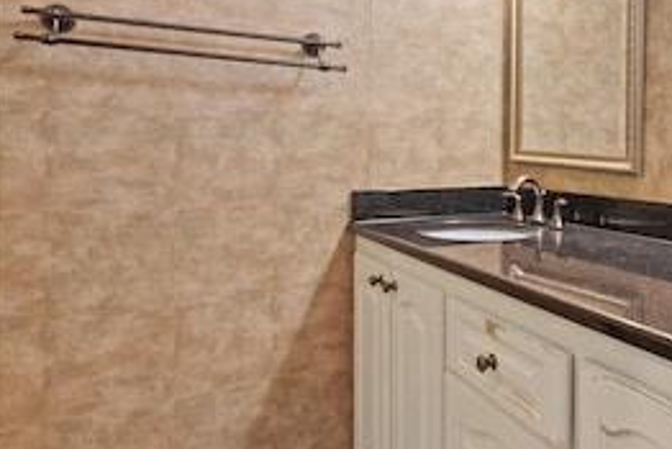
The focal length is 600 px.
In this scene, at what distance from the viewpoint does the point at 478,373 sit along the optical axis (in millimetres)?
1223

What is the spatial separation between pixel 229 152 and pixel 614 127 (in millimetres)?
1103

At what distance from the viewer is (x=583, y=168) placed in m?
1.68

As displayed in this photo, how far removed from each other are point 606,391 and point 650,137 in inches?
33.3

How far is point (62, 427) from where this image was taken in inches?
73.7

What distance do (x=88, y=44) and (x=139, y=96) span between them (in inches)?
6.5

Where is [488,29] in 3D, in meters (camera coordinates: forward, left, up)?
(2.00, -0.54, 0.69)

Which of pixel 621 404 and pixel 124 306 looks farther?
pixel 124 306

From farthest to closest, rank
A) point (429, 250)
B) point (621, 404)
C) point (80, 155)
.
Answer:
point (80, 155), point (429, 250), point (621, 404)

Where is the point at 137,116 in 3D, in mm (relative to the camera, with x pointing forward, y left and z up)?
(1793, 478, 302)

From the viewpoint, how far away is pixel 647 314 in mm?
816

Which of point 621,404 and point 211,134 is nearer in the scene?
point 621,404

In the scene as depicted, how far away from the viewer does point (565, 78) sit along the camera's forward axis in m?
1.75

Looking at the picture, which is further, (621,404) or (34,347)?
(34,347)

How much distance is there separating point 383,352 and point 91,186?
2.82ft

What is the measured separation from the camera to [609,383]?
0.86 meters

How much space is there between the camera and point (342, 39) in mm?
1882

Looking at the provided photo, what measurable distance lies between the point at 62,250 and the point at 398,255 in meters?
0.83

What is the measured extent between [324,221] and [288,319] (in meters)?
0.30

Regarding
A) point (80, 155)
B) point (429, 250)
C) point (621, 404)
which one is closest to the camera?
point (621, 404)

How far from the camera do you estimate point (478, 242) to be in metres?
1.60

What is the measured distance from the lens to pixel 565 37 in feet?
5.68

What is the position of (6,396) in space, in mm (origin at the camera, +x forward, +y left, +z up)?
(1832, 724, -386)
